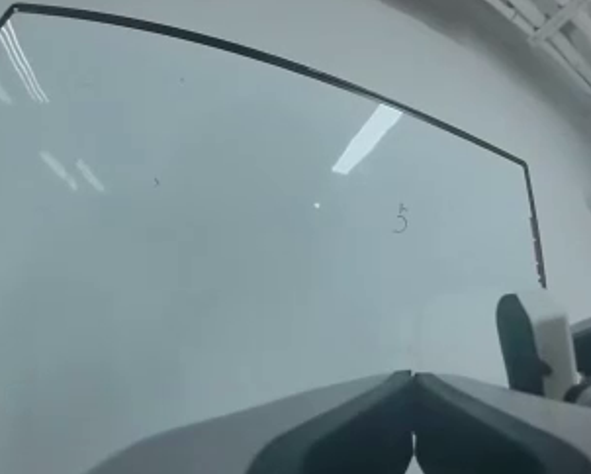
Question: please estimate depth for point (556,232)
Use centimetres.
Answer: About 104.8 cm.

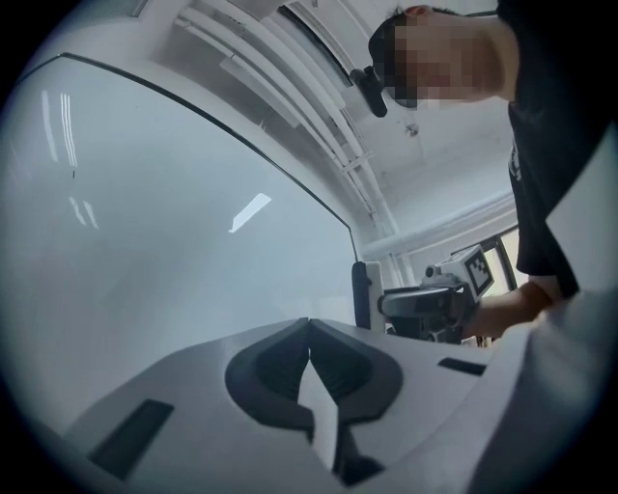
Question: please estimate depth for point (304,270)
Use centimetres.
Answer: About 32.5 cm.

